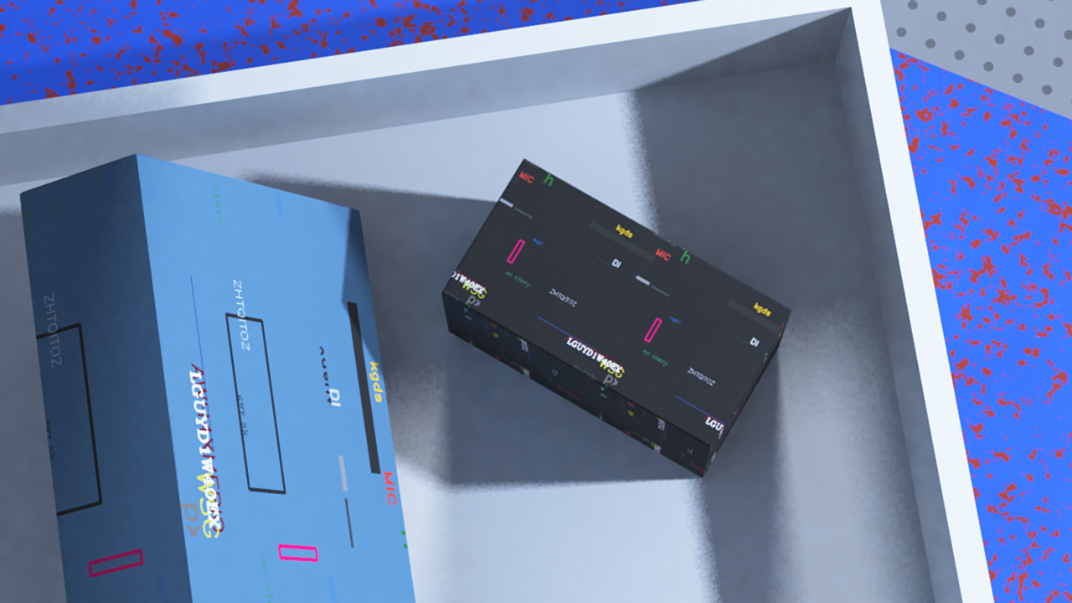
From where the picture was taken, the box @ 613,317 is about 110.6 cm away.
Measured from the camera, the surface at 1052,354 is 117.9 cm away.
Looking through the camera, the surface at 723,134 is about 119.9 cm away.
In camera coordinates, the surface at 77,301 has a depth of 104.6 cm.
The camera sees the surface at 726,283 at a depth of 110.9 cm.
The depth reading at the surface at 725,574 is 115.8 cm.
